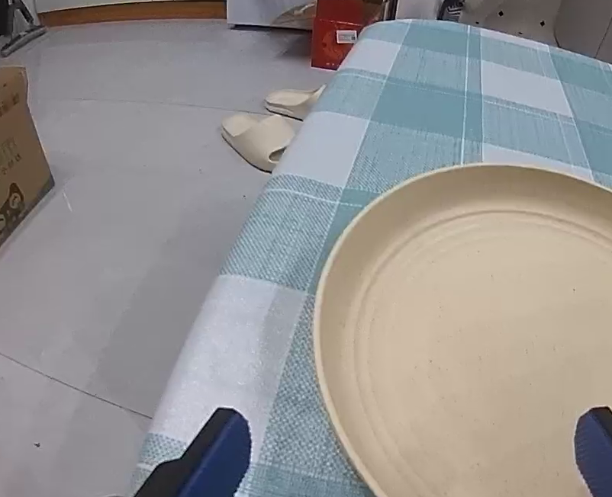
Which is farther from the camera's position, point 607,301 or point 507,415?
point 607,301

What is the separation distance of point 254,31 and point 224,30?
0.13 metres

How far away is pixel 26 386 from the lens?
66.1 centimetres

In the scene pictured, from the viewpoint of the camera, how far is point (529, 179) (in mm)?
215

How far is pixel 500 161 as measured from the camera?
26.8 cm

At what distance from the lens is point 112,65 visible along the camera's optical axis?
151.0 cm

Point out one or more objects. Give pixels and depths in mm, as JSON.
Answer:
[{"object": "worktop", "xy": [571, 113], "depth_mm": 321}, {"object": "large cream plate", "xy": [533, 379], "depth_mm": 161}]

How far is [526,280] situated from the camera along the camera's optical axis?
0.19m

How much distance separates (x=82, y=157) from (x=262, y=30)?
2.865 feet

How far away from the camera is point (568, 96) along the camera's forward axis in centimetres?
34.5

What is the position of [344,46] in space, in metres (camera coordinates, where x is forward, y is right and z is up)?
(1.312, 0.091, 0.606)

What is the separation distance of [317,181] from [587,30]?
1.48 m

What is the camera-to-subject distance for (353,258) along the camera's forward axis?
18.0 centimetres

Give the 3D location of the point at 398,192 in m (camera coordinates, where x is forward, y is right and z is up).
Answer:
(0.198, 0.039, 0.024)

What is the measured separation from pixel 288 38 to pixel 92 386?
1.34m

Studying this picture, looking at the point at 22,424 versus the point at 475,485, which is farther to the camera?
the point at 22,424

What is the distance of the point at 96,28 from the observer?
6.051ft
